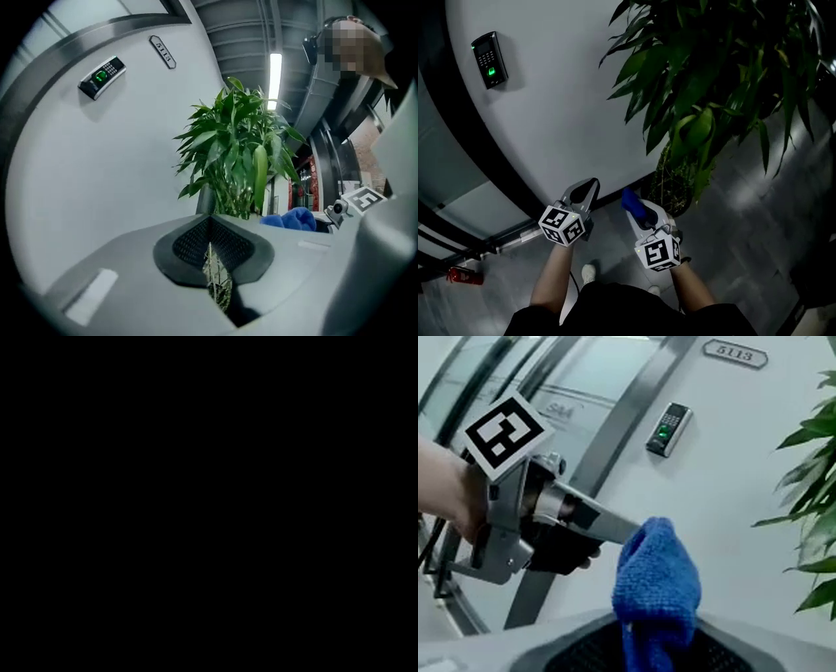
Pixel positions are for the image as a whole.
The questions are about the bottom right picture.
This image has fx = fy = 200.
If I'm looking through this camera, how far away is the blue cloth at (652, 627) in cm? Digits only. 7.1
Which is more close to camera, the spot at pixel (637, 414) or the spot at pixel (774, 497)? spot at pixel (774, 497)
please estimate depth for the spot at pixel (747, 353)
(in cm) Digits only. 60.3
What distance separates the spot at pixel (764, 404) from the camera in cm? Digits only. 54.1
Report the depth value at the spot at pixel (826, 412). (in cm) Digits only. 30.8
